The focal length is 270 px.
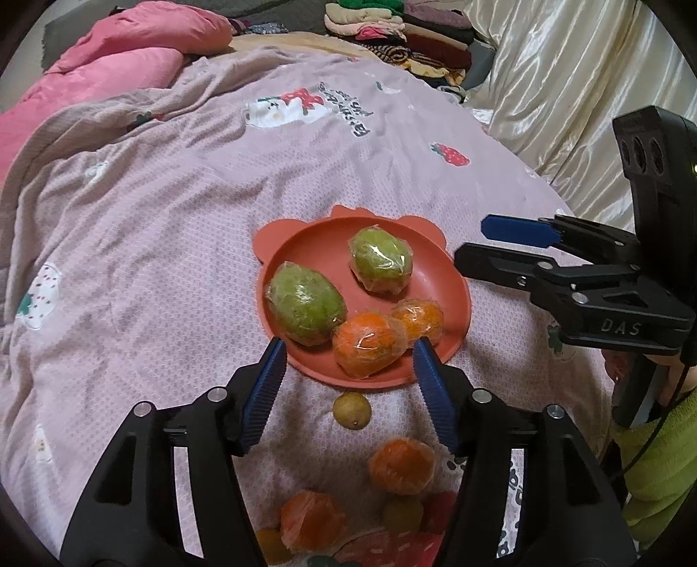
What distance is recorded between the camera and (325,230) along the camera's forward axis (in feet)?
0.694

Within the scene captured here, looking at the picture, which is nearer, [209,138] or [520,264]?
[520,264]

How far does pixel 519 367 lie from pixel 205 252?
10.54 inches

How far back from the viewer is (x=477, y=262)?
0.124m

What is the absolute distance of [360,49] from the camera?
1052 mm

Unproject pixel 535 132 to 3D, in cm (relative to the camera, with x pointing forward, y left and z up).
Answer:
(103.1, -101.6, 79.4)

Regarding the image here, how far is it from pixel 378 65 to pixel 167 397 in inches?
36.62

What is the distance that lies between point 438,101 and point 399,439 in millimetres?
699

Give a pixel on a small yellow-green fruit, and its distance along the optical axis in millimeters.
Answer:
(353, 410), 142 millimeters

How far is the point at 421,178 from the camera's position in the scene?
0.294m

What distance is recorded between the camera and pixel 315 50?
71.9 cm

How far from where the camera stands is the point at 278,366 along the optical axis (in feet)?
0.348

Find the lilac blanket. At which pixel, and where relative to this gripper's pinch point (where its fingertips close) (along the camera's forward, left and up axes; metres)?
(174, 218), offset (0.052, 0.143, 0.084)

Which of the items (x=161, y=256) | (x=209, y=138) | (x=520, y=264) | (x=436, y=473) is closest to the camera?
(x=520, y=264)

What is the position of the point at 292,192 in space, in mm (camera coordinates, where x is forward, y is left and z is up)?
(226, 49, 76)

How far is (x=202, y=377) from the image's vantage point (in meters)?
0.137

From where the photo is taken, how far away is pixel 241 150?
253mm

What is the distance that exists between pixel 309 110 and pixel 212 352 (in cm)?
37.0

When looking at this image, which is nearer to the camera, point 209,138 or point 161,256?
point 161,256
